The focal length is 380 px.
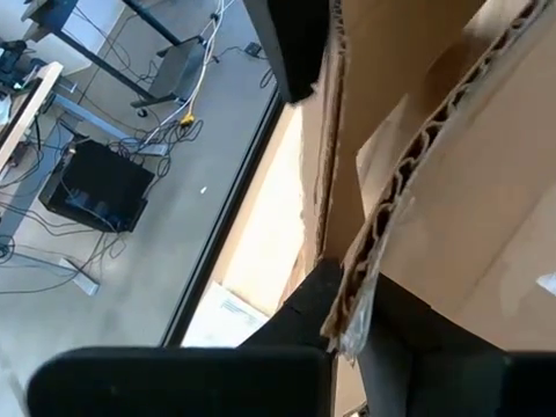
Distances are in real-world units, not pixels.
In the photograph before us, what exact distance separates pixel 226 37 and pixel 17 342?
260.3 centimetres

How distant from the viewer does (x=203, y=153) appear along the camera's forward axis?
7.412ft

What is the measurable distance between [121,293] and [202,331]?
189.0cm

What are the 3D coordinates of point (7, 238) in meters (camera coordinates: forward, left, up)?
(2.236, 1.559, -0.171)

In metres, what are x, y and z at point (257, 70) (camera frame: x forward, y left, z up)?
(2.305, 0.121, 0.846)

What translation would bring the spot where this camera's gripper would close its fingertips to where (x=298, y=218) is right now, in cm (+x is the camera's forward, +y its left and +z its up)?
(37.6, -1.0, 0.7)

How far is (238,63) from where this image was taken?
2.496 meters

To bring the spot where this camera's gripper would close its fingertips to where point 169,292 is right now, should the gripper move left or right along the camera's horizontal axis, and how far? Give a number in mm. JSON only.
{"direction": "left", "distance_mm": 559}

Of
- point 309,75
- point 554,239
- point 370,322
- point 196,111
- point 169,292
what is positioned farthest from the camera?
point 196,111

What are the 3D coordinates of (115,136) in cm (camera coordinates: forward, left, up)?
(249.7, 105.5, 47.1)

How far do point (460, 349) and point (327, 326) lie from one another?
22 mm

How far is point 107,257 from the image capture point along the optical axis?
7.964ft

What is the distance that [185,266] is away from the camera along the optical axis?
1.915 metres

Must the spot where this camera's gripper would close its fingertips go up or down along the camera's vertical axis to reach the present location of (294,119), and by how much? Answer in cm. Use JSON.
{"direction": "up", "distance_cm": 15.6}

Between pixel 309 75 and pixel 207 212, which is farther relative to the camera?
pixel 207 212

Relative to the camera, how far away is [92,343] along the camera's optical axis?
6.994 feet

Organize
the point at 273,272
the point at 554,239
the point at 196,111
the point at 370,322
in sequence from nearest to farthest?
the point at 370,322 → the point at 554,239 → the point at 273,272 → the point at 196,111

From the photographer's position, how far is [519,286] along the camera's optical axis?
9.86 inches

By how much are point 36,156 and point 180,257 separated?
3.636ft

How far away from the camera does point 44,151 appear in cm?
226.5

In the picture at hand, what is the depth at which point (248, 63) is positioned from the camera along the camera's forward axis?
241.4 cm

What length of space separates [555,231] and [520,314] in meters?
0.063

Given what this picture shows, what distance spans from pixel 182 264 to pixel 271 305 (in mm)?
1574

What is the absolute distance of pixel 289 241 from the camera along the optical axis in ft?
1.569

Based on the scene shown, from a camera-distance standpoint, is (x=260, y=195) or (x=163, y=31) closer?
(x=260, y=195)

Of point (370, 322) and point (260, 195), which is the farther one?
point (260, 195)

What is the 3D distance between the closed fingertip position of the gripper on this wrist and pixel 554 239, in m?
0.224
